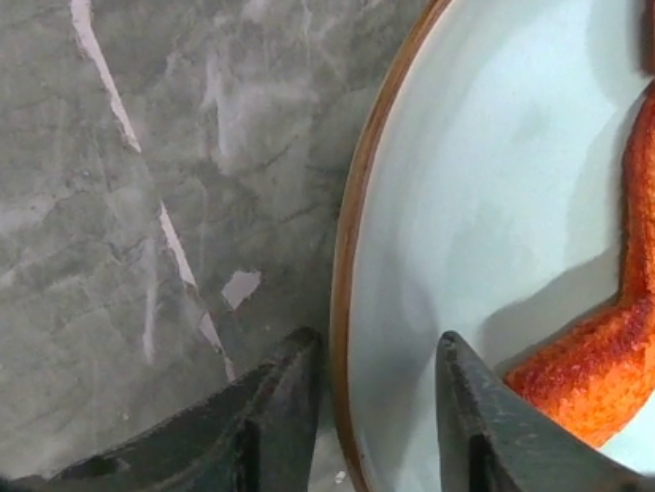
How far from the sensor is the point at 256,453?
8.5cm

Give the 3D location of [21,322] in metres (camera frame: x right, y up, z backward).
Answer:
(-0.055, -0.014, -0.130)

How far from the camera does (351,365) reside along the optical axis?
0.443ft

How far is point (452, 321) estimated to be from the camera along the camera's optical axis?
0.513 feet

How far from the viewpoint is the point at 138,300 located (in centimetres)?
13.8

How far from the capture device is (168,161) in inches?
5.35

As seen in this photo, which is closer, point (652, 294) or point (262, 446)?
point (262, 446)

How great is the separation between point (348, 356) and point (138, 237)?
0.046 meters

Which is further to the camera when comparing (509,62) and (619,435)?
(619,435)

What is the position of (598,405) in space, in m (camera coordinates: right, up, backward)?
(0.063, -0.037, -0.153)

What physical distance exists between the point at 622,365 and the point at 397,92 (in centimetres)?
8.5

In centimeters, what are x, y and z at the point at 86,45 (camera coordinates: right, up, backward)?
(-4.2, 3.5, -12.7)

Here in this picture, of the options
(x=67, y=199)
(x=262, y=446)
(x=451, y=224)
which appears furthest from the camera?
(x=451, y=224)

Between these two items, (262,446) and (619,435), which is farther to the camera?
(619,435)

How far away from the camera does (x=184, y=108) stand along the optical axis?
0.136 meters

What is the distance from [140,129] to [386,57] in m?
0.055

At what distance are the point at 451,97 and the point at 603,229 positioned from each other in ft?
0.203

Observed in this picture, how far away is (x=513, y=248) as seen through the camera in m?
0.162

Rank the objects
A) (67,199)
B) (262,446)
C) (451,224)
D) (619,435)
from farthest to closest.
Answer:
1. (619,435)
2. (451,224)
3. (67,199)
4. (262,446)

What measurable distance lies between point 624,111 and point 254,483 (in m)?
0.138

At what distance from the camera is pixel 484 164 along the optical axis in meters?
0.154

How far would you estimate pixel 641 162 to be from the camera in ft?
0.551
